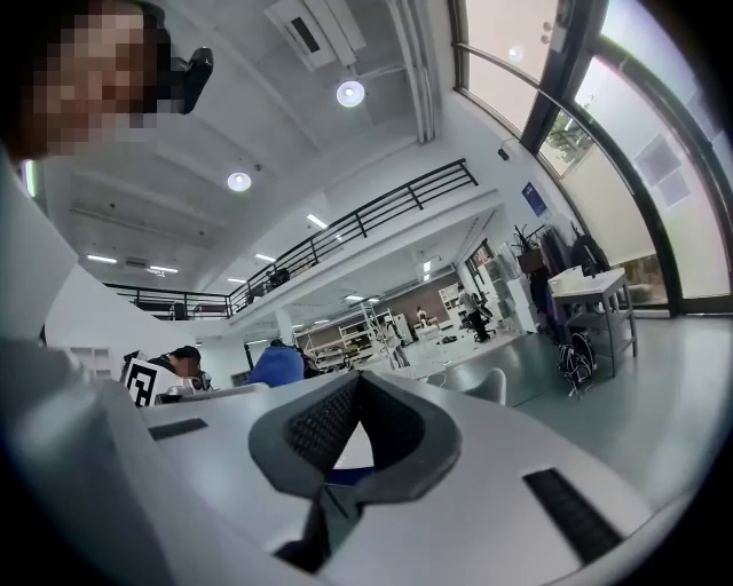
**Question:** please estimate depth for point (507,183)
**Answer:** 2097 millimeters

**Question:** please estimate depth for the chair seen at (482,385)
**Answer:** 790 millimeters

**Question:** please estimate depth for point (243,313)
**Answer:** 4479 millimeters

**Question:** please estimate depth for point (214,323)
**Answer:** 4425 millimeters

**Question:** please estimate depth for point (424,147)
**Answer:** 3397 millimeters

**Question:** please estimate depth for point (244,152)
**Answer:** 3050 millimeters

